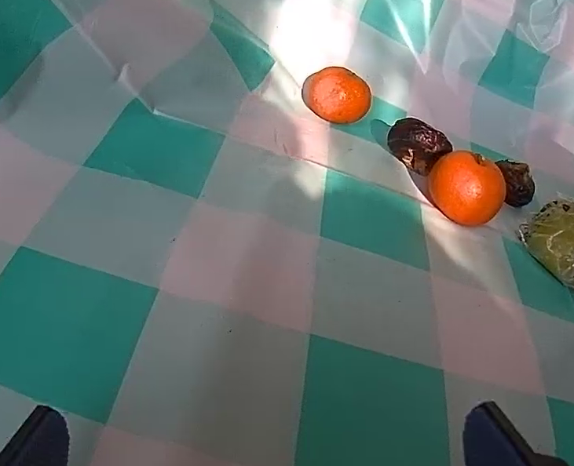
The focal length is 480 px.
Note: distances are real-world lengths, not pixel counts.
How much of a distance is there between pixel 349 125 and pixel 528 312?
0.539 feet

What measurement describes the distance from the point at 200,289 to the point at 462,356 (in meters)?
0.110

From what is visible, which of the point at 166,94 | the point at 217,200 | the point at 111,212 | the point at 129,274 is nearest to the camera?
the point at 129,274

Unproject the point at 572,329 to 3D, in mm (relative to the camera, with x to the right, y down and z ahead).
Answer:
(157, 50, 228)

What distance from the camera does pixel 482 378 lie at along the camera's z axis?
181 mm

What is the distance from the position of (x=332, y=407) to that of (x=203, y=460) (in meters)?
0.047

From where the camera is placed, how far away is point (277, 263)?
0.639 ft

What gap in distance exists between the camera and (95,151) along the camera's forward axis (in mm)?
214

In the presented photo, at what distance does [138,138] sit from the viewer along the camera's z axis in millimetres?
229

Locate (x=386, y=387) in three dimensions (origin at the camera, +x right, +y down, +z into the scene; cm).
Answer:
(3.6, 5.5, 16.4)

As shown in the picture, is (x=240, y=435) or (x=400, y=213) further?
(x=400, y=213)

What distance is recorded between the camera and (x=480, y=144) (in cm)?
35.6

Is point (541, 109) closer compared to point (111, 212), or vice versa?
point (111, 212)

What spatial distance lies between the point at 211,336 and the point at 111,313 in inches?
1.36

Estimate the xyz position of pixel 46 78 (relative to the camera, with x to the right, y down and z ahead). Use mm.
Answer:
(-109, -74, 196)

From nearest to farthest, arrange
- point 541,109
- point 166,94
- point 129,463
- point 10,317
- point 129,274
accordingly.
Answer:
point 129,463 < point 10,317 < point 129,274 < point 166,94 < point 541,109

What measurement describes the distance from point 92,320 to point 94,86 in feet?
0.413

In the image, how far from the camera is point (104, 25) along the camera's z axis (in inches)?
7.87

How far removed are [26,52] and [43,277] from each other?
0.339ft

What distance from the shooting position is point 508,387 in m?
0.182

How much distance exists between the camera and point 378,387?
0.163 m

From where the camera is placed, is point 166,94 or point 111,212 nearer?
point 111,212

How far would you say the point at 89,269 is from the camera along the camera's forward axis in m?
0.163
